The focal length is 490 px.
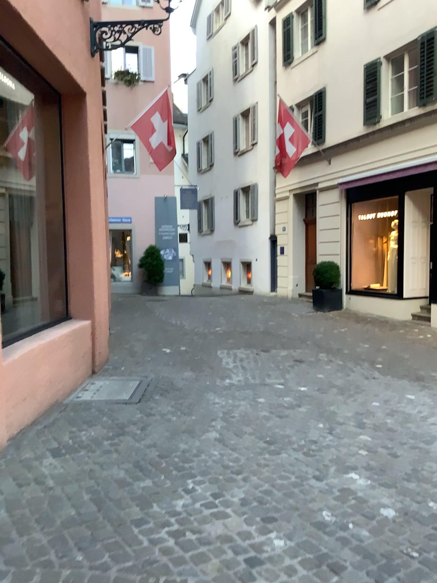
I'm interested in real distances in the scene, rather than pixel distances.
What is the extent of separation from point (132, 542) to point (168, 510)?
346 mm

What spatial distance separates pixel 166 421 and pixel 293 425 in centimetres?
106

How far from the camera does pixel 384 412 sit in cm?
463

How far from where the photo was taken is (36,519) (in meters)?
2.41

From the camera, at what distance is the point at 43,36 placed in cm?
427

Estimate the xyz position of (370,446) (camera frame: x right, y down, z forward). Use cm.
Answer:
(117, 123, 371)

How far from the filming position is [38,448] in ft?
10.9

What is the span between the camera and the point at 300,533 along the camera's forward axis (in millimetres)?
2418

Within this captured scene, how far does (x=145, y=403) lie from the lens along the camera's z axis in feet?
14.7

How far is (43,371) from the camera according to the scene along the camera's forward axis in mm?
4152

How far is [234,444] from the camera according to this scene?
11.6 ft

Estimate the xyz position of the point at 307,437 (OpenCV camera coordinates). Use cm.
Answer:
(70, 119, 379)

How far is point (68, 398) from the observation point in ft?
15.0

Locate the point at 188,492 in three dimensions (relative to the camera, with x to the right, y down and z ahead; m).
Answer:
(-0.16, 1.19, 2.78)

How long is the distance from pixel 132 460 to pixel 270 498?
970mm
